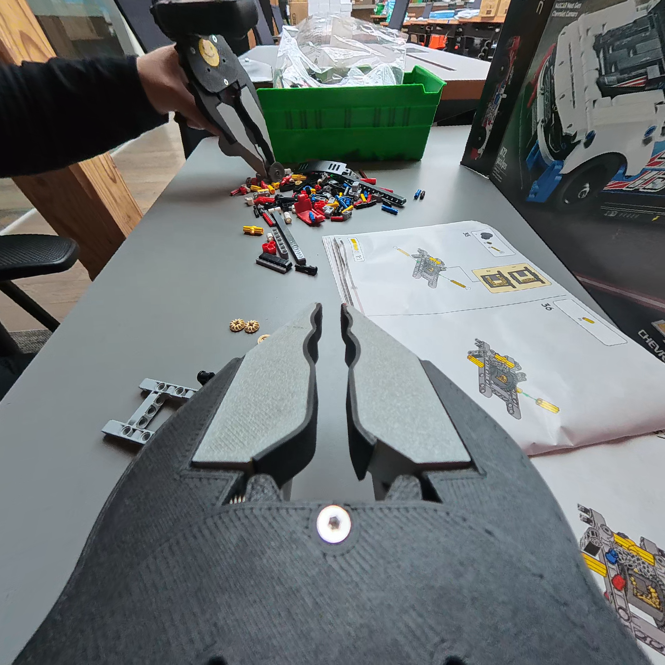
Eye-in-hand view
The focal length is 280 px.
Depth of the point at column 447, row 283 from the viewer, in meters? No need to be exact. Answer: about 0.27 meters
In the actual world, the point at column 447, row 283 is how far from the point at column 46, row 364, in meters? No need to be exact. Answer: about 0.34 meters
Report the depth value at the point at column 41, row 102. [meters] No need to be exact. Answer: about 0.33 meters
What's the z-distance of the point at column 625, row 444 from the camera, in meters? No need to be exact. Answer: about 0.17 meters
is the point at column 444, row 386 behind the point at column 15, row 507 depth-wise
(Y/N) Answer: N
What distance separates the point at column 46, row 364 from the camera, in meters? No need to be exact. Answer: about 0.22 meters
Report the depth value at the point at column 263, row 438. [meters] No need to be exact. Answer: about 0.07 meters
